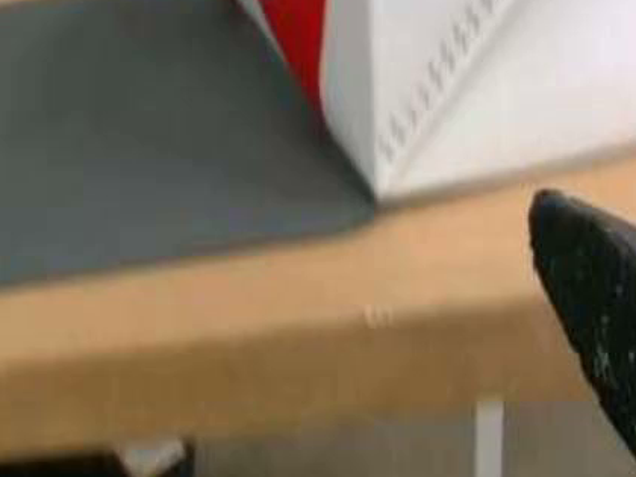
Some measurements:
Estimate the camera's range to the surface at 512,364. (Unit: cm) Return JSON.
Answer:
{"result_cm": 18.4}
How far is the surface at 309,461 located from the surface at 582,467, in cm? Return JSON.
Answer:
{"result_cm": 43.8}
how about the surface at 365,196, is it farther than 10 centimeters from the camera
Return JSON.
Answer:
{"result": true}
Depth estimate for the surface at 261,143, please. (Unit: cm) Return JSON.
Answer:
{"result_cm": 25.7}
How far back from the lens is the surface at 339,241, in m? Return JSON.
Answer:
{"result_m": 0.203}
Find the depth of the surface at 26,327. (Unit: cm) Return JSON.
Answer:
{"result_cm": 17.8}
